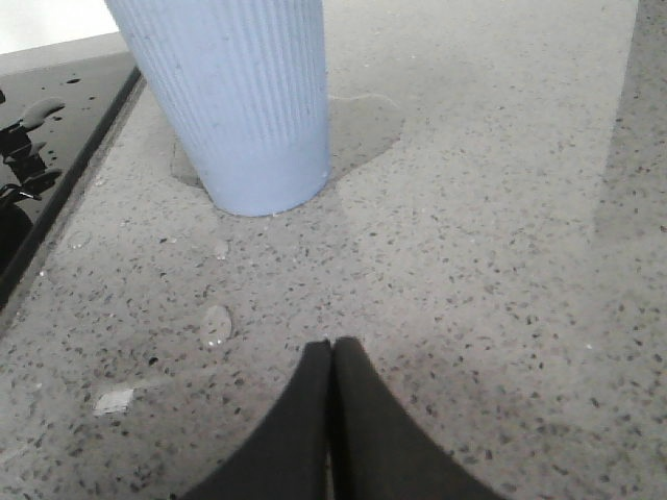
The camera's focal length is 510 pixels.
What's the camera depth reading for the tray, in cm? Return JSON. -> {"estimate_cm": null}
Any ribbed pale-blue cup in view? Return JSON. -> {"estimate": true}
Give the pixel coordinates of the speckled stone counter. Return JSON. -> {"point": [490, 260]}
